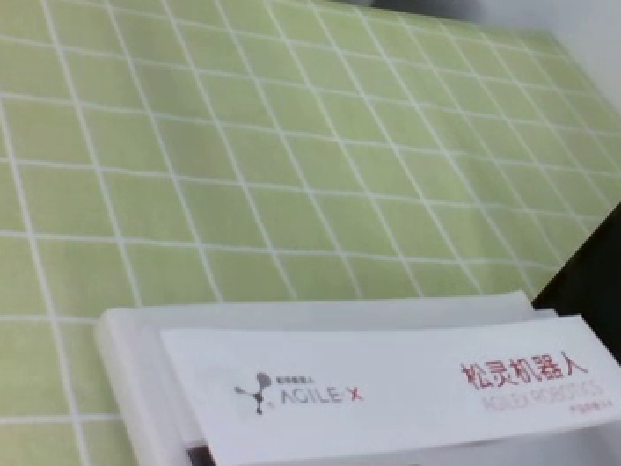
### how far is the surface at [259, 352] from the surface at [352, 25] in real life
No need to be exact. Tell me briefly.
Close to 39cm.

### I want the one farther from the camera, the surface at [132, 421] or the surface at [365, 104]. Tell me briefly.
I'd go with the surface at [365, 104].

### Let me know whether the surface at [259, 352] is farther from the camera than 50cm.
Nope.

